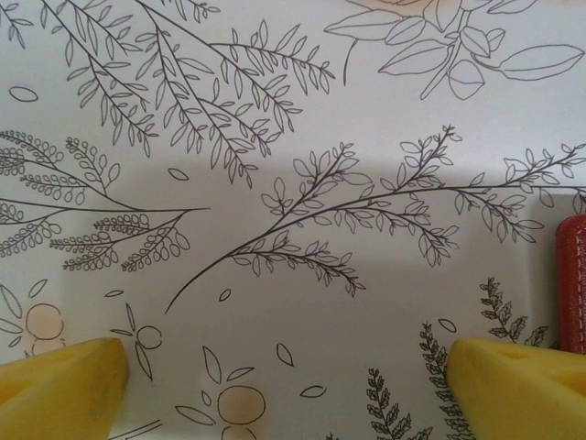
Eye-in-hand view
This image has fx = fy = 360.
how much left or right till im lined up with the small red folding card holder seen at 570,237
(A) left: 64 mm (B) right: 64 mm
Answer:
B
